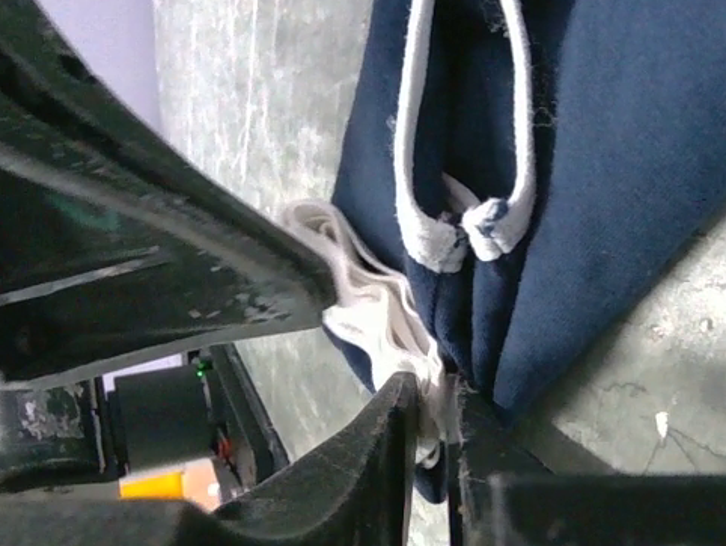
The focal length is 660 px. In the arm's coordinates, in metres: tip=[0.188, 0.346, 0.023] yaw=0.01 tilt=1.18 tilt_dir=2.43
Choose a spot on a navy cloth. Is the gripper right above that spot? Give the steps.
Navy cloth: pixel (690, 41)
Spot straight below the gripper: (435, 388)
Error right in the picture ≈ 0.067 m
Error up in the picture ≈ 0.064 m
Picture right, in the arm's axes = (cos(yaw), sin(yaw)) = (cos(0.01), sin(0.01)) = (1.000, 0.010)
Picture up, in the arm's axes = (-sin(yaw), cos(yaw)) = (-0.010, 1.000)
Move = error right × picture right + error up × picture up = 0.067 × (1.000, 0.010) + 0.064 × (-0.010, 1.000) = (0.066, 0.065) m
Goal = tip + move = (0.188, 0.346) + (0.066, 0.065) = (0.254, 0.411) m
Distance to move = √(0.066² + 0.065²) = 0.093 m
Lined up (within 0.02 m)? 0.093 ≥ 0.02, so no
